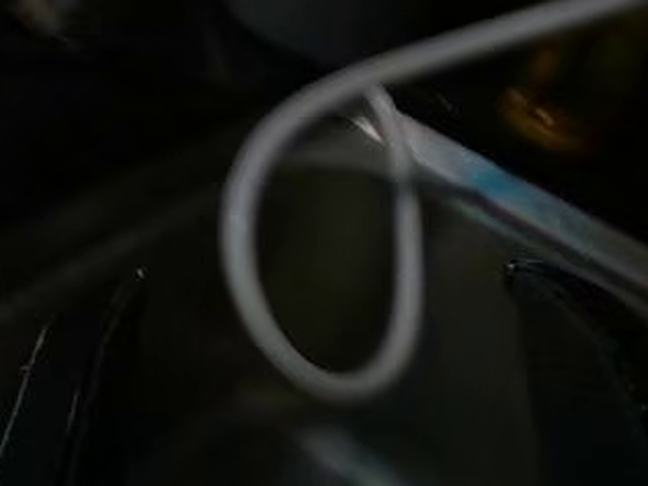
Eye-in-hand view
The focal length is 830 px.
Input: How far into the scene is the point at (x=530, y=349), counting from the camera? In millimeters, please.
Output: About 107 mm.
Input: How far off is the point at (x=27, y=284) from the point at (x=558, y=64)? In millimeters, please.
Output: About 284 mm.
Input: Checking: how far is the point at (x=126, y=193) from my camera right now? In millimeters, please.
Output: About 311 mm.
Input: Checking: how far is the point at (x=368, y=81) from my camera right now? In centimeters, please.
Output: About 36.1 cm.
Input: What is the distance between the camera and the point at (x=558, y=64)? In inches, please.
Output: About 16.6 in.
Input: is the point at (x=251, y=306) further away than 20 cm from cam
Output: Yes.
